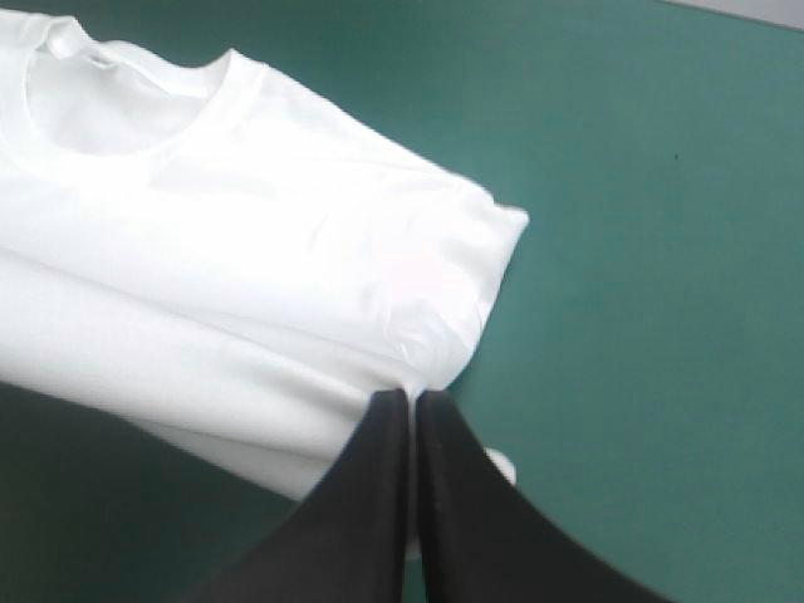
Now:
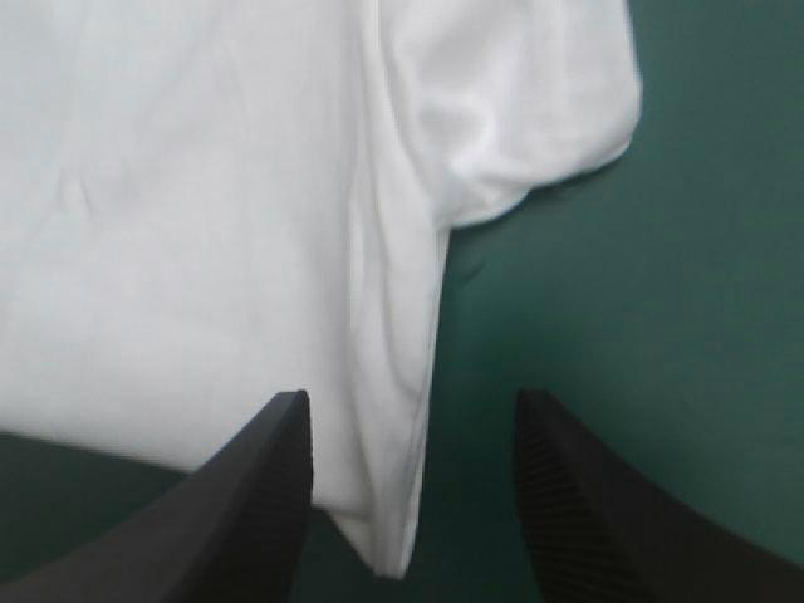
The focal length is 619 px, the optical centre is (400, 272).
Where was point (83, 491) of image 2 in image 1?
out of view
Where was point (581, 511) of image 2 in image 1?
on the gripper
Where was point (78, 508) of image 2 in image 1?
out of view
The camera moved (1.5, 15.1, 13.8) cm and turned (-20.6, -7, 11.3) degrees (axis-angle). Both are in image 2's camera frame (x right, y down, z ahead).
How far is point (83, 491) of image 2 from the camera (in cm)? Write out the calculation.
Same point in image 1: out of view, so can't triangulate
Depth: about 17.5 cm
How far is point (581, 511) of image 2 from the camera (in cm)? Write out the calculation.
Same point in image 1: it moves with the camera, so can't triangulate
Depth: about 8.2 cm
